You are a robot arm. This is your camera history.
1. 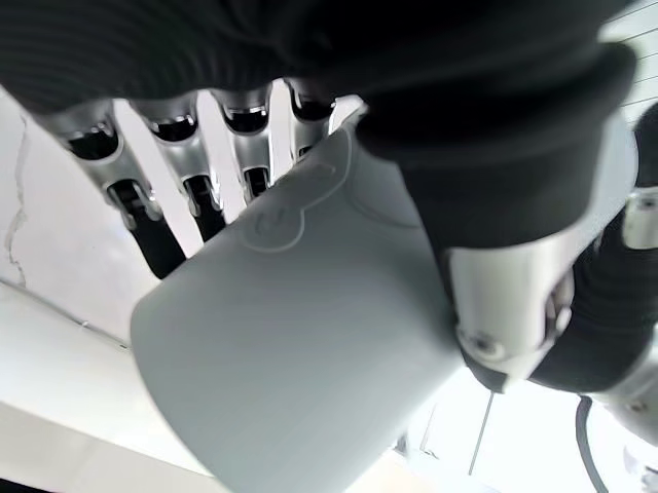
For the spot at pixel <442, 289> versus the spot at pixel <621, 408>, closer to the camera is the spot at pixel <442, 289>.
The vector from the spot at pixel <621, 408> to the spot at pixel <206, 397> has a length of 25.0 cm.
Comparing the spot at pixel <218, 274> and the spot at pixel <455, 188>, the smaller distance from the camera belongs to the spot at pixel <455, 188>.
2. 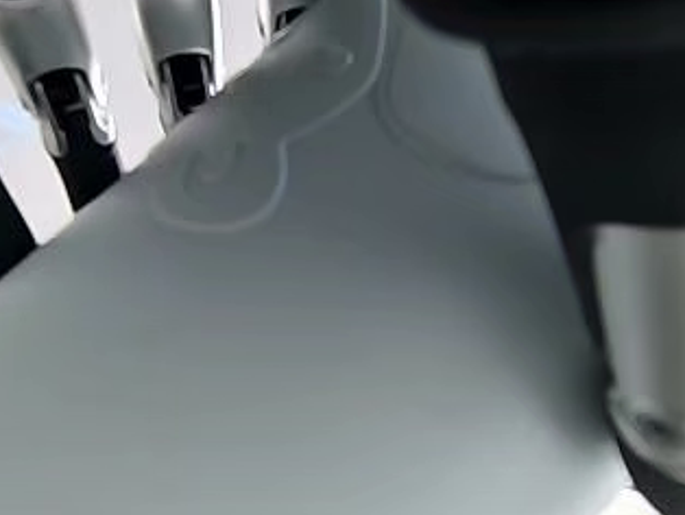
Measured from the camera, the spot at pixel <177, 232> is 10.3 cm away.
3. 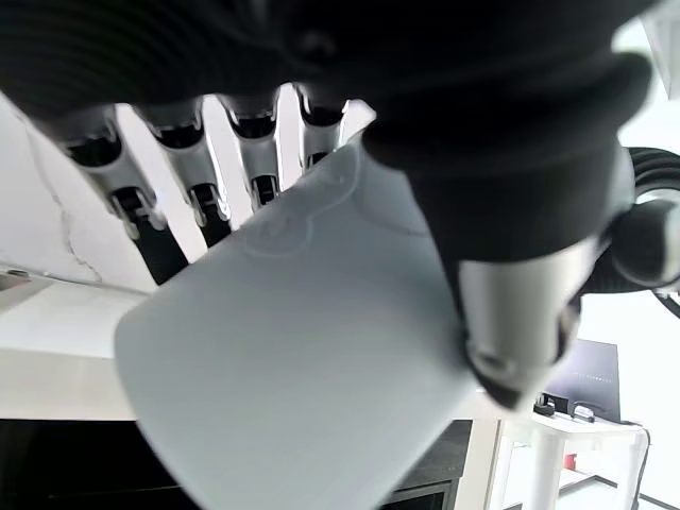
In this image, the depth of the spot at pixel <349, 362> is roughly 9.4 cm.
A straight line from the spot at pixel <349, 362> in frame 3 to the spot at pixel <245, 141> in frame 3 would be 11.5 cm long.
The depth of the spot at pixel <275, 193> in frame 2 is 10.3 cm.
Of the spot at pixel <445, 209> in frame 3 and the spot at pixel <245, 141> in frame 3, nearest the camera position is the spot at pixel <445, 209> in frame 3.
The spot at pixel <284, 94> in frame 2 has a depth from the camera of 10.8 cm.
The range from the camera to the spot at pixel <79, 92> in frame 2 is 15.2 cm.
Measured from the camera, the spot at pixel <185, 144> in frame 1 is 13.6 cm away.
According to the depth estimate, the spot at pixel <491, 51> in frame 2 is 6.2 cm from the camera.
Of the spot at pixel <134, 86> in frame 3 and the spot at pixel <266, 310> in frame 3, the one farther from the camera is the spot at pixel <266, 310> in frame 3.
